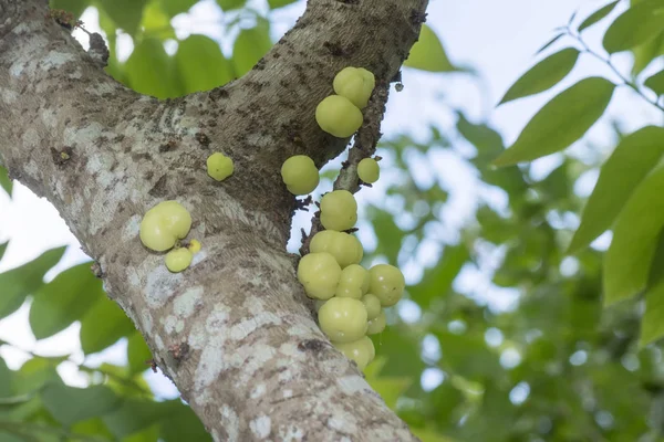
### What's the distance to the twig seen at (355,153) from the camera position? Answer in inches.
I'd estimate 15.2 in.

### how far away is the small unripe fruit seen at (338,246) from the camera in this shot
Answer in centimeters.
Looks like 36.4 cm.

